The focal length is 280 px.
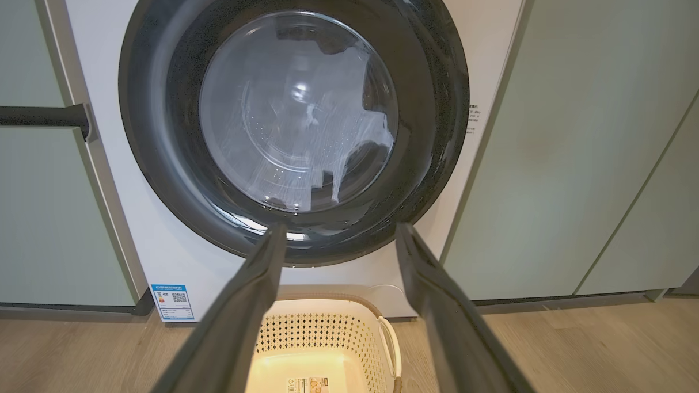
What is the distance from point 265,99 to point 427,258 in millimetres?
394

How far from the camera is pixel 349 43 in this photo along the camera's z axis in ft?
1.234

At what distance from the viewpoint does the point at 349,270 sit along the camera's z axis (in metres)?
0.577

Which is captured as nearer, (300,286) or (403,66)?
(403,66)

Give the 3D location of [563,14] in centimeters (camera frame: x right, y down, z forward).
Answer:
(29.8, -25.4, 37.7)

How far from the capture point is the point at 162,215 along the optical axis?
0.465 m

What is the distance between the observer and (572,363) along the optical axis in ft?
2.131

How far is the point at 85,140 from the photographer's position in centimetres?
39.4

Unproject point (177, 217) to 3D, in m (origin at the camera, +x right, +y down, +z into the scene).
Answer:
(-0.272, 0.033, 0.435)

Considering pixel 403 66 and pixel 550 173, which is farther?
pixel 550 173

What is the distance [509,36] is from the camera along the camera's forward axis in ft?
1.256

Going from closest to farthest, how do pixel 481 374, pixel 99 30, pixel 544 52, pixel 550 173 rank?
1. pixel 481 374
2. pixel 99 30
3. pixel 544 52
4. pixel 550 173

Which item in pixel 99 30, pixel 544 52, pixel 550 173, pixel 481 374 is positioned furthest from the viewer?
pixel 550 173

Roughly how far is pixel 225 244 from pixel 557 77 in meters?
0.591

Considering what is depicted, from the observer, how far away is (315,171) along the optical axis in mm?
473

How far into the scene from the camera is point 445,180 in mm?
440

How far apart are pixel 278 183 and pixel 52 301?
0.560m

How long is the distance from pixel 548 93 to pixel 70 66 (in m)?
0.686

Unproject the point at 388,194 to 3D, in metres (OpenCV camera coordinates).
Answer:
(0.064, -0.003, 0.465)

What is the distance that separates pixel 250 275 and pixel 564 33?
52.4cm

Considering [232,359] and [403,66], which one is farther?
[403,66]

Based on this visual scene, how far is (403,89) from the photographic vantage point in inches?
15.31

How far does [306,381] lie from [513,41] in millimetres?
677
